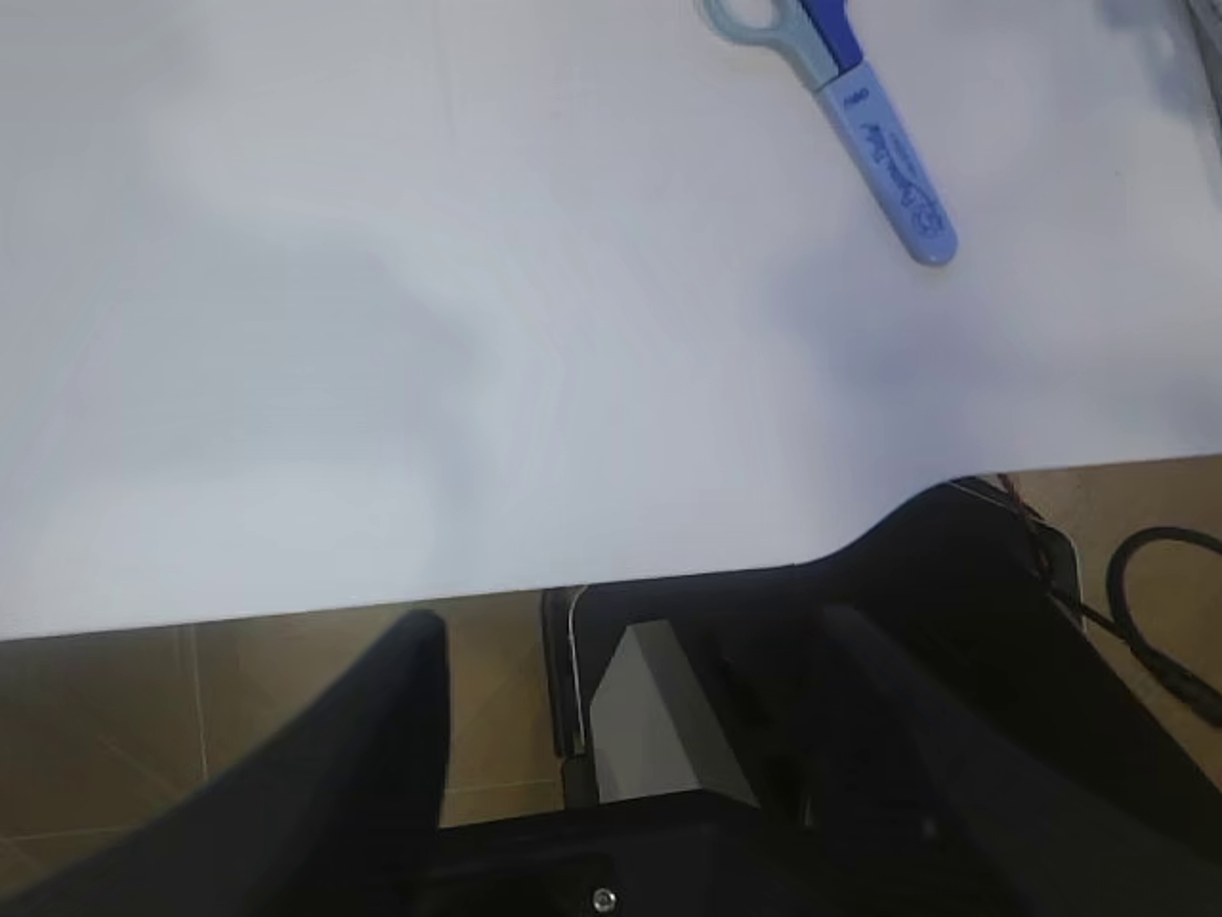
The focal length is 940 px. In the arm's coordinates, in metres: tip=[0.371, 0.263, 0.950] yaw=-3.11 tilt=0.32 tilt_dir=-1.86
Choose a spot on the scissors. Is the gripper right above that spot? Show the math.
Scissors: at (808, 29)
Spot straight below the gripper: (562, 490)
Offset right in the picture ≈ 0.076 m
Offset up in the picture ≈ 0.146 m
Picture right, in the arm's axes = (cos(yaw), sin(yaw)) = (cos(-3.11), sin(-3.11)) = (-1.000, -0.032)
Picture up, in the arm's axes = (-sin(yaw), cos(yaw)) = (0.032, -1.000)
Move = offset right × picture right + offset up × picture up = 0.076 × (-1.000, -0.032) + 0.146 × (0.032, -1.000) = (-0.071, -0.148) m
Goal = tip + move = (0.371, 0.263) + (-0.071, -0.148) = (0.300, 0.115) m
Distance to move = √((-0.071)² + (-0.148)²) = 0.164 m
Lined up (within 0.02 m)? 0.164 ≥ 0.02, so no
